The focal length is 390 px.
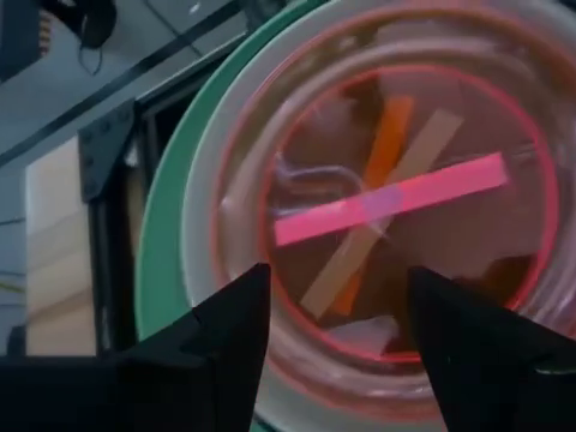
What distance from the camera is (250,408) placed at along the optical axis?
0.085 meters

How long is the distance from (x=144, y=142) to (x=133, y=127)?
0.016 metres

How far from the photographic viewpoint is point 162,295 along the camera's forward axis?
216 mm

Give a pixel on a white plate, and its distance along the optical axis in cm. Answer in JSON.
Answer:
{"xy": [198, 216], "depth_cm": 19.8}

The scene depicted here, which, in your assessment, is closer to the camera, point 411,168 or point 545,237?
point 545,237

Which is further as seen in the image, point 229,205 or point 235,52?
point 235,52

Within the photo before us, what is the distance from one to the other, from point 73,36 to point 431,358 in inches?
96.11

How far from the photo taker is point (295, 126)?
0.177 m

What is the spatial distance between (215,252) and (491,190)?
123mm

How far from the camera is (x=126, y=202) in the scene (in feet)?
0.944

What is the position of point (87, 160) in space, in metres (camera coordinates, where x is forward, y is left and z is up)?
(0.312, 0.157, 0.044)

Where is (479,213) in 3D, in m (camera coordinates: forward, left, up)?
(0.136, -0.069, 0.001)

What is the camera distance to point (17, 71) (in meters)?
2.271

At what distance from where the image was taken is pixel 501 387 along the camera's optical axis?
62 mm

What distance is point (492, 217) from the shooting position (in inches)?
5.26

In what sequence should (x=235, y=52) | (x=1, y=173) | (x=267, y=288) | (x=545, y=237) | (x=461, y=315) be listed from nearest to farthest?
(x=461, y=315)
(x=267, y=288)
(x=545, y=237)
(x=235, y=52)
(x=1, y=173)

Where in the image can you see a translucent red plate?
[463, 240]

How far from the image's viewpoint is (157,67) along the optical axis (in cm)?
167.8

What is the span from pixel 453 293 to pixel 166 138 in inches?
9.22
